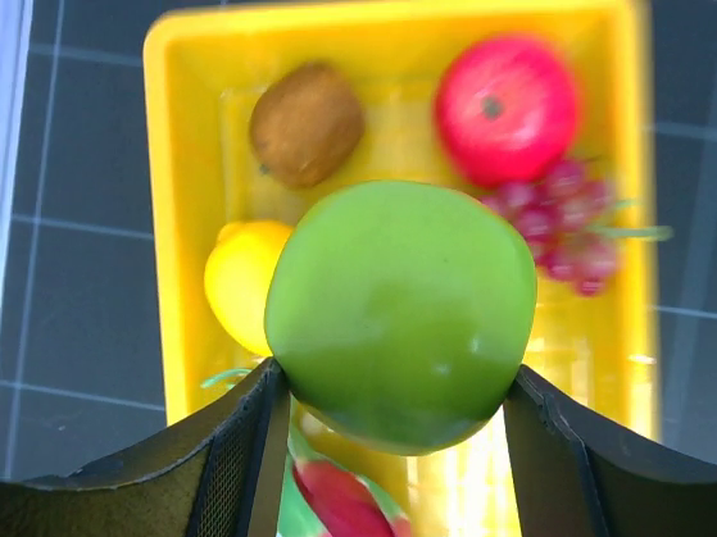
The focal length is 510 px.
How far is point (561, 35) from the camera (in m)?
0.253
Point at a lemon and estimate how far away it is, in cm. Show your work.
Position in the image: (244, 282)
Opposite edges: (233, 339), (253, 221)
Apparent span = √((253 - 233)² + (339 - 221)²) = 120 px
Physical span ≈ 6.2 cm
Distance = focal length × physical span / apparent span = 510 × 6.2 / 120 = 26.4 cm
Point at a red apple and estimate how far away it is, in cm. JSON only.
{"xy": [507, 92], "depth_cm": 23.2}
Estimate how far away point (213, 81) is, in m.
0.286
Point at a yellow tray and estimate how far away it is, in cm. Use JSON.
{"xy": [616, 154], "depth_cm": 24.4}
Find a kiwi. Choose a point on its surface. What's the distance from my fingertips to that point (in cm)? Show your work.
Where the fingertips would meet: pixel (400, 372), depth ≈ 14.9 cm
Kiwi: pixel (305, 124), depth ≈ 26.2 cm
Ahead = object depth - fingertip depth = 26.2 - 14.9 = 11.3 cm
Right of the fingertips ≈ -5.2 cm
Down from the fingertips ≈ -11.5 cm
Total distance = √(ahead² + right² + down²) = √(11.3² + (-5.2)² + (-11.5)²) = 16.9 cm
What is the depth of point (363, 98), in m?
0.302
